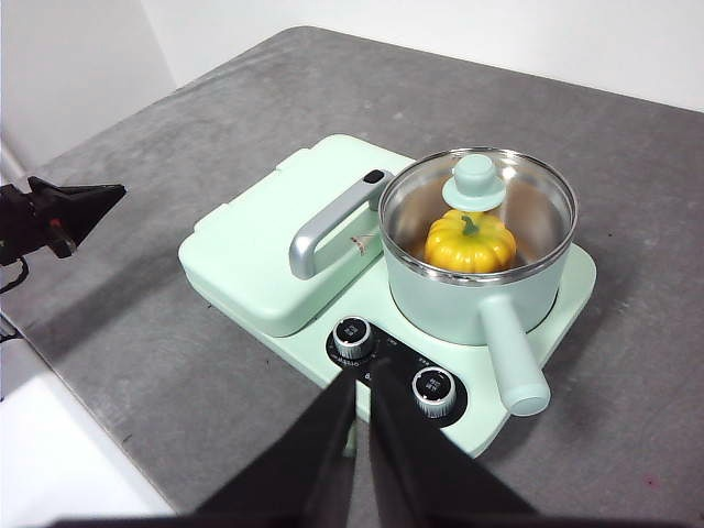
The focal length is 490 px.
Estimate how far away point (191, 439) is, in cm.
45.5
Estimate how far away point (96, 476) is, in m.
0.44
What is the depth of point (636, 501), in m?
0.38
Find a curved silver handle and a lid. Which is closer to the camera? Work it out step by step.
Curved silver handle: at (365, 189), depth ≈ 46.9 cm
Lid: at (475, 178), depth ≈ 37.1 cm
Compare the depths: 37.1 < 46.9
Answer: lid
